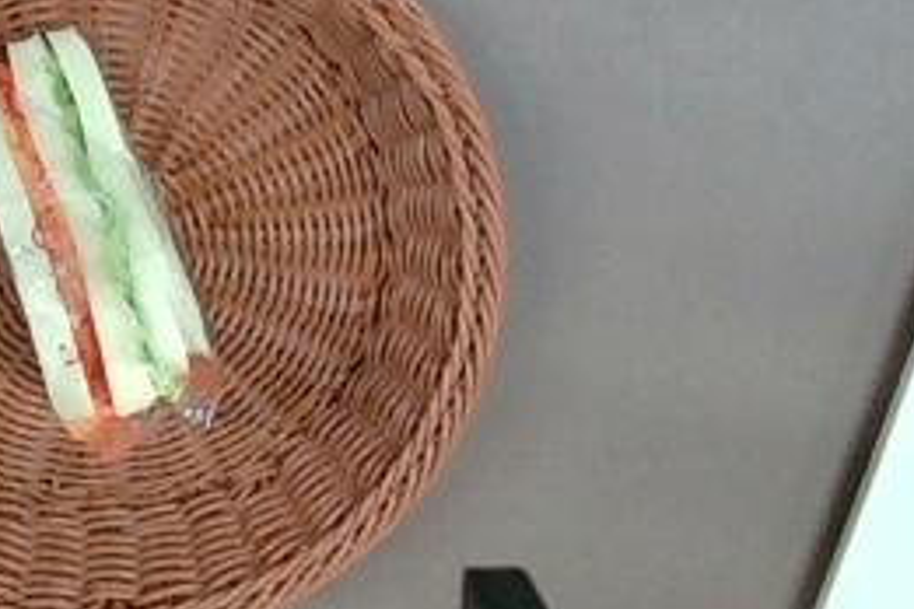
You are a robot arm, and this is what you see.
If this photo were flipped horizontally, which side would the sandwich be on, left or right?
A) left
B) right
B) right
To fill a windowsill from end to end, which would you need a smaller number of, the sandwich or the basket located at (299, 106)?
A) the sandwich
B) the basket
B) the basket
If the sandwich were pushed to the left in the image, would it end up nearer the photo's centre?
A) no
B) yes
A) no
